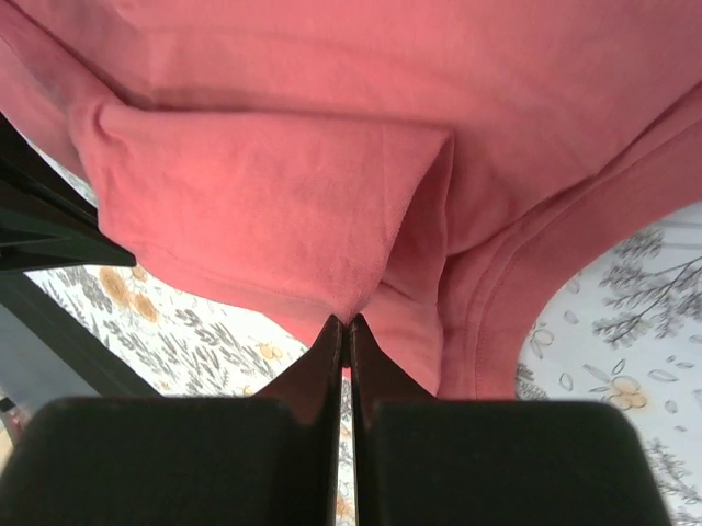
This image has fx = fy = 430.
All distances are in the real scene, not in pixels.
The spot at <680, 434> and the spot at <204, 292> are 23 centimetres apart.
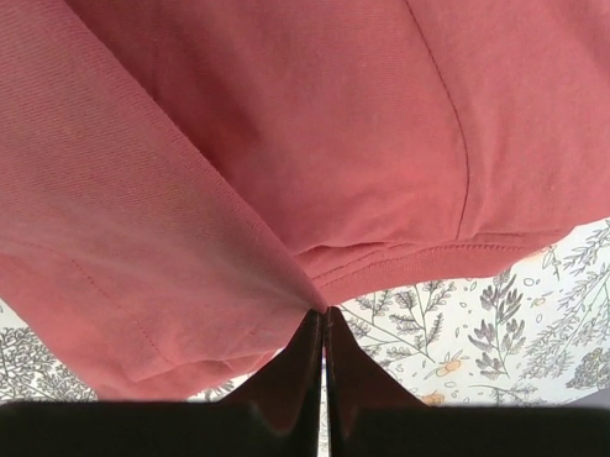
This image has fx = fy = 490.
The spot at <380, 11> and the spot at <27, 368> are 22 centimetres apart.
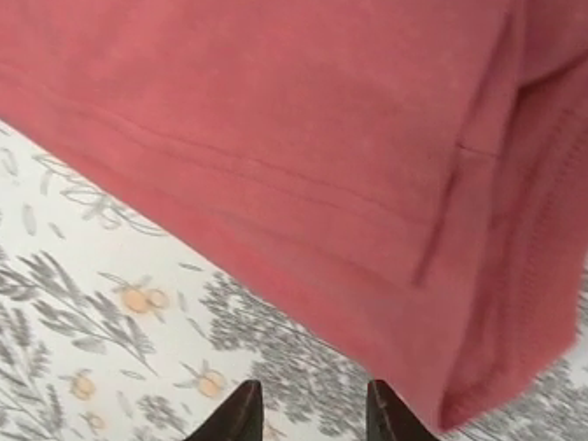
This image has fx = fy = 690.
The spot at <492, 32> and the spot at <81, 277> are 19 centimetres apart.
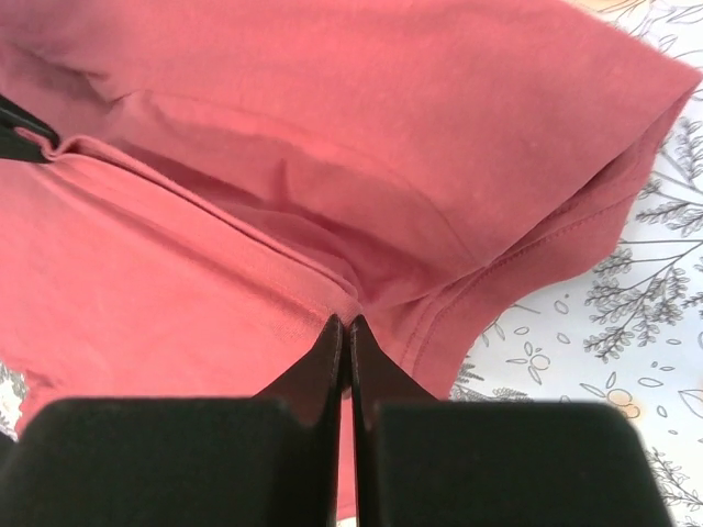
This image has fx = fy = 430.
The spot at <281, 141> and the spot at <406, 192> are 6 centimetres apart.
